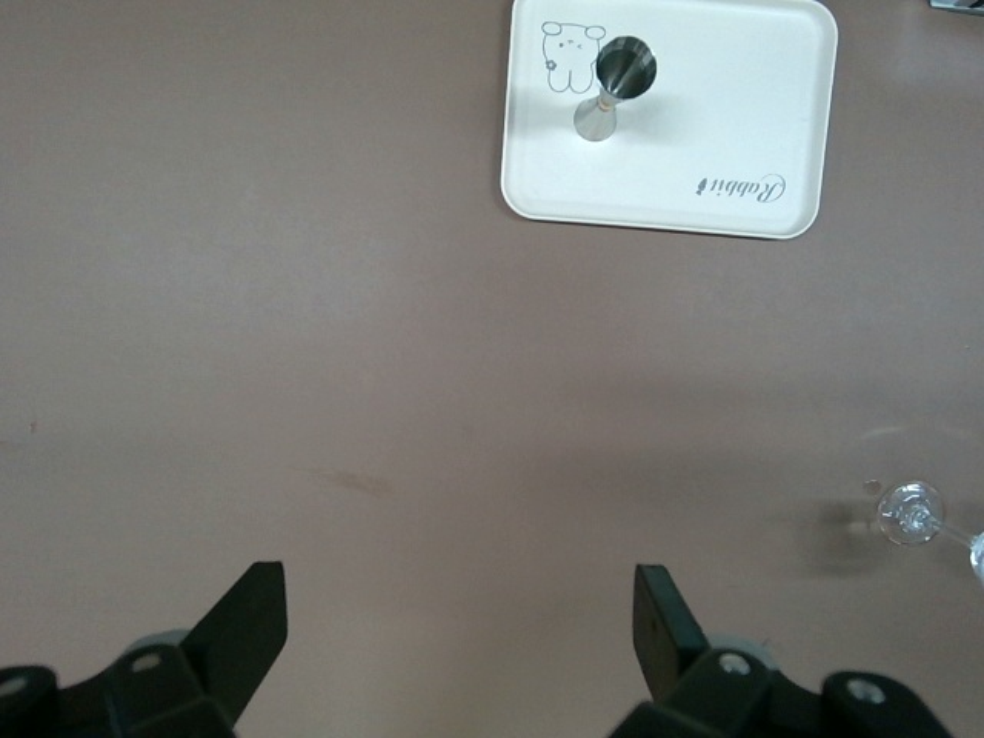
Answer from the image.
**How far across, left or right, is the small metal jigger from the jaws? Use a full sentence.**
In the left-right direction, the small metal jigger is displaced from the claw by 108 mm to the right.

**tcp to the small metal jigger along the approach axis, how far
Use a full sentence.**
Ignoring sideways offset, the small metal jigger is ahead of the fingertips along the approach axis by 308 mm.

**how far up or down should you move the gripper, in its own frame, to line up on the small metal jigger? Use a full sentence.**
For the arm to point straight at the small metal jigger, its up/down shift in the gripper's own frame is 273 mm up.

